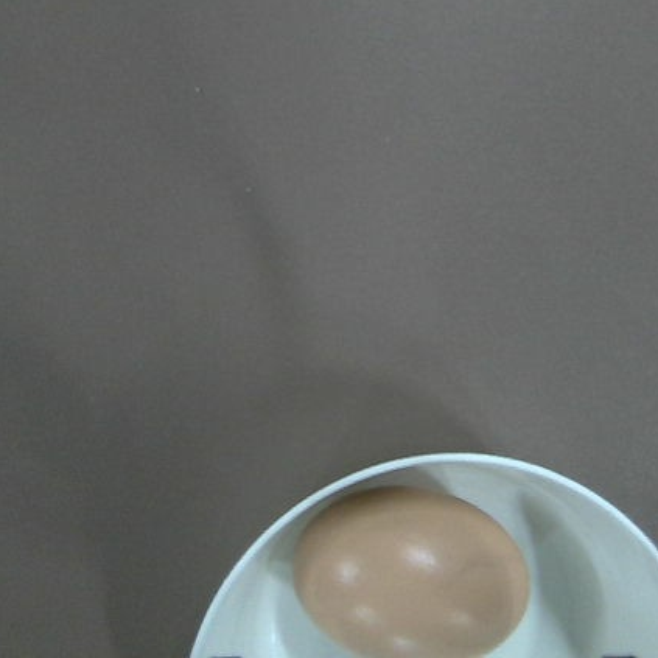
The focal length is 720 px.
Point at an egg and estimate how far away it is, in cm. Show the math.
Location: (405, 571)
Edges: (293, 572), (526, 572)
Size in the image = 526 − 293 = 233 px
Physical size ≈ 5.8 cm
Depth = focal length × physical size ÷ size in the image = 720 × 5.8 ÷ 233 = 17.9 cm
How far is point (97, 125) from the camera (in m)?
0.20
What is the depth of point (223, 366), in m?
0.21
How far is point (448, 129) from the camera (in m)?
0.21
